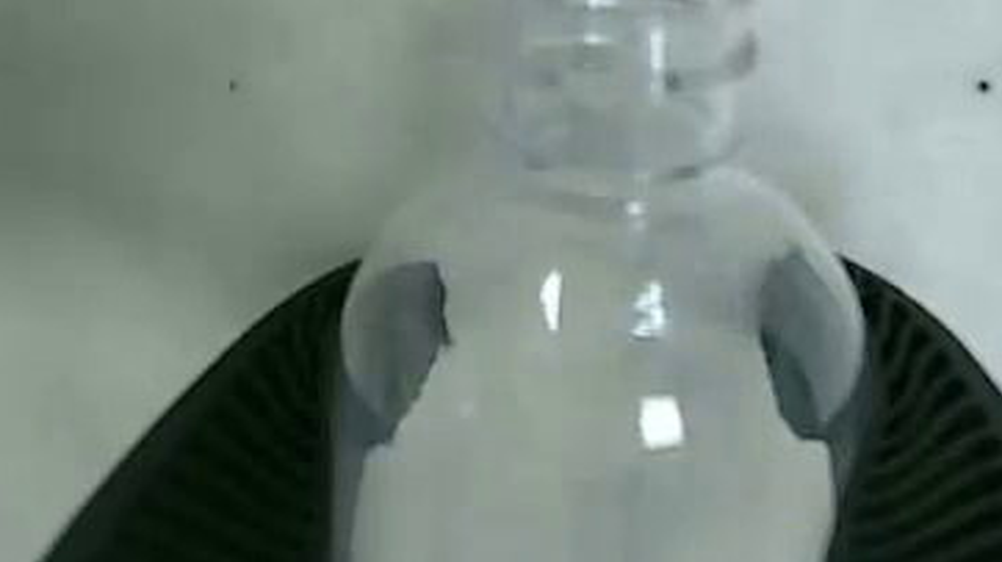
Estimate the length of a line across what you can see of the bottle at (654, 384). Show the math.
Real size ≈ 4.6 cm
Opposite edges: (346, 381), (856, 387)
Size in the image = √((856 - 346)² + (387 - 381)²) = 510 px
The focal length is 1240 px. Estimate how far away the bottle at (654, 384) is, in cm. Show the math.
Distance from the camera = focal length × real size / size in the image = 1240 × 4.6 / 510 = 11.2 cm
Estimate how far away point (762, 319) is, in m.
0.120
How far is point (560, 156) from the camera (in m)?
0.118
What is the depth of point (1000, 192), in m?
0.122
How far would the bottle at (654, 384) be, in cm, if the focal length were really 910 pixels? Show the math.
Distance from the camera = focal length × real size / size in the image = 910 × 4.6 / 510 = 8.2 cm
